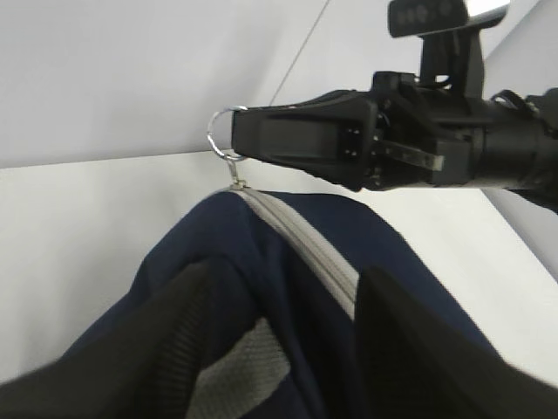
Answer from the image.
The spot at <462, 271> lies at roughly 0.568m from the camera.
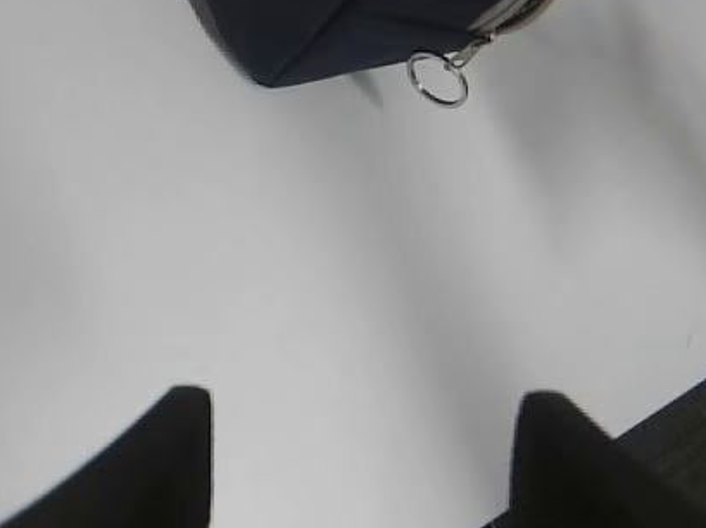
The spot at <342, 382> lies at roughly 0.387m from the camera.
